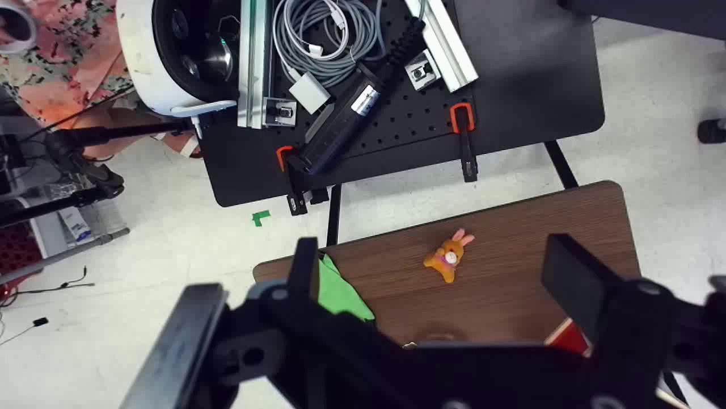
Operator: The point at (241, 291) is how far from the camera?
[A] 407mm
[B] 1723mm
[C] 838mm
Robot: B
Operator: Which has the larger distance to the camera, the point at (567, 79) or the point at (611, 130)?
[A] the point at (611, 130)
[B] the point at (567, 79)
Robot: A
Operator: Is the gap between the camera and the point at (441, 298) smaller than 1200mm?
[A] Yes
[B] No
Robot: A
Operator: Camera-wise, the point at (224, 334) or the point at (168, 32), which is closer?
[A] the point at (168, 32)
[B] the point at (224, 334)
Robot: B
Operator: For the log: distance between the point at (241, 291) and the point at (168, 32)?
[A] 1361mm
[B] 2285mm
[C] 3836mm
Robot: A
